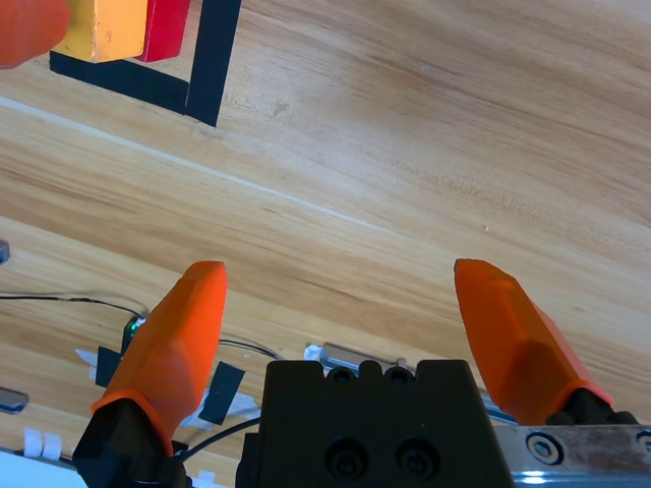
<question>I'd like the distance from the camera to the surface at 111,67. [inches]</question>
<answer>about 9.1 in</answer>
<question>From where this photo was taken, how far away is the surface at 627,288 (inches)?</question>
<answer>about 11.0 in</answer>
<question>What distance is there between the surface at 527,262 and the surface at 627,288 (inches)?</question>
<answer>about 3.0 in</answer>
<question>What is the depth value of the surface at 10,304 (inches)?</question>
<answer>about 13.3 in</answer>
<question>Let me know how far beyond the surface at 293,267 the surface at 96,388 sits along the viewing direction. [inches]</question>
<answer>about 3.6 in</answer>
